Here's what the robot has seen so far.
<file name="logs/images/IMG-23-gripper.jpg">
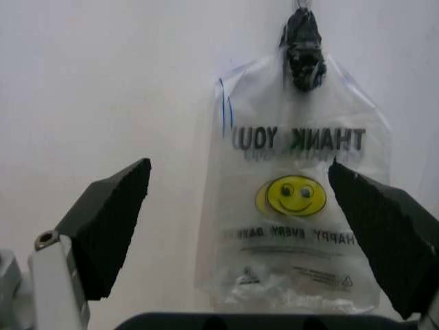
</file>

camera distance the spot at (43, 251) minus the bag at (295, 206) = -14.3 inches.
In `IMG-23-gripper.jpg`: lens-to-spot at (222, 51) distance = 15.4 inches.
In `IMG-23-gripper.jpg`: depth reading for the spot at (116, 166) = 15.4 inches.
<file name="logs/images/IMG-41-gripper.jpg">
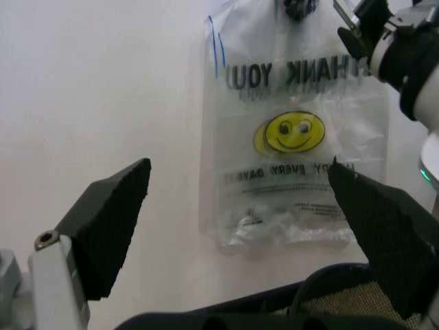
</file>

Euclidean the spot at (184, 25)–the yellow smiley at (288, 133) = 9.4 inches.
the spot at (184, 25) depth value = 14.9 inches.
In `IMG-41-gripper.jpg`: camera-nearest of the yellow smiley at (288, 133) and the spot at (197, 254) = The yellow smiley at (288, 133).
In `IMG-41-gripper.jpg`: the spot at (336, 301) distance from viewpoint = 23.8 inches.
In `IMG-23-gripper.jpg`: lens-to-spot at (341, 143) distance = 16.1 inches.
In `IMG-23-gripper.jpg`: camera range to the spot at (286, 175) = 16.7 inches.
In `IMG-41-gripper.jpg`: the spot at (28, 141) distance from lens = 14.5 inches.
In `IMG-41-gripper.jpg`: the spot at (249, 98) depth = 15.5 inches.
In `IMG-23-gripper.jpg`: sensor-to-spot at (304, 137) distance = 16.3 inches.
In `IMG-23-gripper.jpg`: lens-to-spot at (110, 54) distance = 14.0 inches.
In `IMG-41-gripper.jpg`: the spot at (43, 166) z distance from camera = 15.0 inches.
